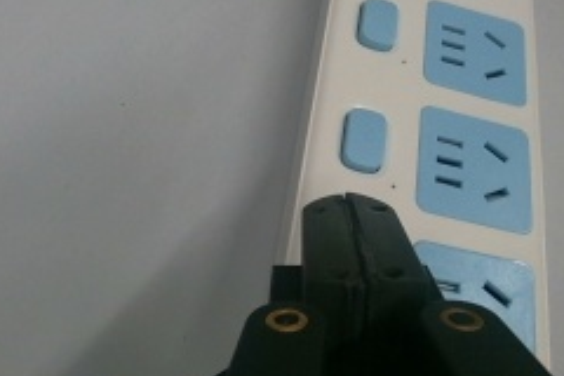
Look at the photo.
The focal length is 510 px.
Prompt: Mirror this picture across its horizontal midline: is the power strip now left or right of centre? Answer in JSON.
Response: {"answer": "right"}

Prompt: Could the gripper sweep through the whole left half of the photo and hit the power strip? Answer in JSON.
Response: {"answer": "no"}

